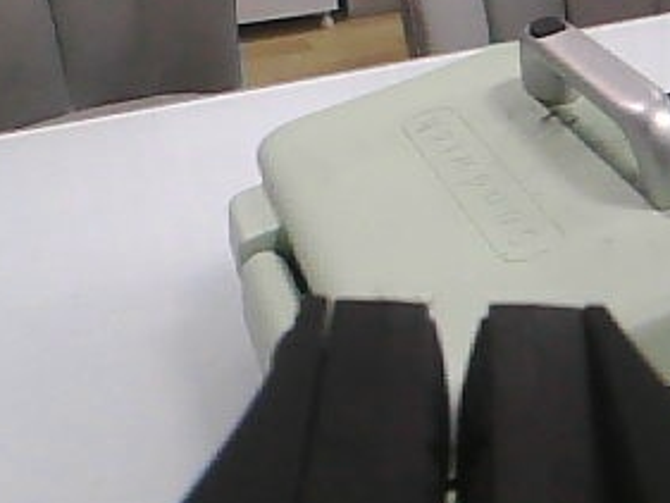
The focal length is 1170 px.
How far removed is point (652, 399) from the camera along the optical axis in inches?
3.72

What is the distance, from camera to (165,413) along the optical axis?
1.889 feet

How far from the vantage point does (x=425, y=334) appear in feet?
0.36

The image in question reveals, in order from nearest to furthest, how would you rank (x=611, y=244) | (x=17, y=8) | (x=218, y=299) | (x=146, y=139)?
(x=611, y=244), (x=218, y=299), (x=146, y=139), (x=17, y=8)

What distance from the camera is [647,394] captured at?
0.312ft

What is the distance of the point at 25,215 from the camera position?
0.79 metres

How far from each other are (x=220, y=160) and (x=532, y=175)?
37.8 cm

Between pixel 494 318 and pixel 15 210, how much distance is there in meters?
0.71

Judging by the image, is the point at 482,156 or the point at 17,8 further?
the point at 17,8

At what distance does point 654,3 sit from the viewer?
1445mm

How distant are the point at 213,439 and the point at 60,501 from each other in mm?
67

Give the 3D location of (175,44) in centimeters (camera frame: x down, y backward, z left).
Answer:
(-31.1, -177.1, 24.0)

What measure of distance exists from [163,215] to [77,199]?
0.241 feet

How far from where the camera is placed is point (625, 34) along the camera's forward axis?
3.169 ft

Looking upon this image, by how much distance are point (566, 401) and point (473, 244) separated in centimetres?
36.1

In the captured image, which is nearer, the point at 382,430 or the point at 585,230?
the point at 382,430

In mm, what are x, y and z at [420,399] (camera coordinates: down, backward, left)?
(12, -99, -7)

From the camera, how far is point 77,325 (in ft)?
2.15

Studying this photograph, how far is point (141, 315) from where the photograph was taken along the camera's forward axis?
657mm

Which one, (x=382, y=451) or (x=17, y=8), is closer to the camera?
(x=382, y=451)

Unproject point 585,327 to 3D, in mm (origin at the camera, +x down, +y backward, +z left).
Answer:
(7, -111, -24)

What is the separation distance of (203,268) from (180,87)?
1.15 metres

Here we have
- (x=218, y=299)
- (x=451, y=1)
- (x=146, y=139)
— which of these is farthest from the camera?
(x=451, y=1)
